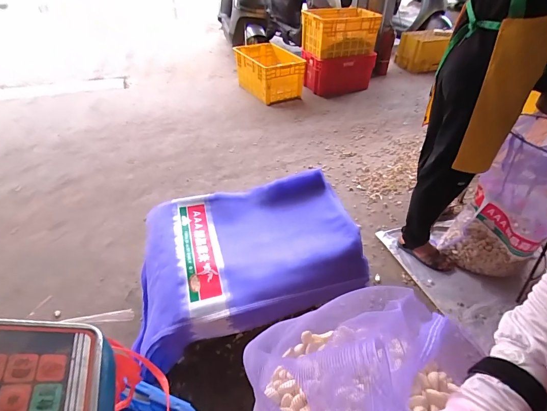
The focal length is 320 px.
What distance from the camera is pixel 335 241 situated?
1.09 m

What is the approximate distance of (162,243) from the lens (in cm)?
107.4

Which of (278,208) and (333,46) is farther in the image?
(333,46)

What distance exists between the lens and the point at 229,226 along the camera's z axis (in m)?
1.15

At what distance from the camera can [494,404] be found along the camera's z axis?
9.74 inches

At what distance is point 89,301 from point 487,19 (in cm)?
172.3

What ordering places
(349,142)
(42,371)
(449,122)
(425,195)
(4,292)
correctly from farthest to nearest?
(349,142), (4,292), (425,195), (449,122), (42,371)

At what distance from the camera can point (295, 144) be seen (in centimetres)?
220.6

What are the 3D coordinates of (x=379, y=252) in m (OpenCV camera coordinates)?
(0.495, 0.217, 1.478)

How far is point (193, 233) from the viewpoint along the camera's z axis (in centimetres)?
111.1

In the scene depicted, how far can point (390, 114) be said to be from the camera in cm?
245.0

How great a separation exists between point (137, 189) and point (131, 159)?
386mm

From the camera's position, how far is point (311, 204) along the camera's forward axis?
1211mm

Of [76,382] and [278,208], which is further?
[278,208]

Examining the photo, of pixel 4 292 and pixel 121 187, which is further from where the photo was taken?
pixel 121 187

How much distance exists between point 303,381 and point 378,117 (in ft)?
7.67

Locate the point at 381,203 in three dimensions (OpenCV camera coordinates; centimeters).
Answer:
(59.3, -1.2, 173.8)

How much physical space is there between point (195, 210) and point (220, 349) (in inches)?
19.74

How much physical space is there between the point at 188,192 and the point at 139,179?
0.899ft

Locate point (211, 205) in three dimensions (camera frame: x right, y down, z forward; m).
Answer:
(-0.228, -0.001, 1.206)

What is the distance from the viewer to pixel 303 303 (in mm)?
1005

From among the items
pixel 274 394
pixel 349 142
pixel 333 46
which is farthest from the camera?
pixel 333 46

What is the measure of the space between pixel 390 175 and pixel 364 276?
106.0 cm
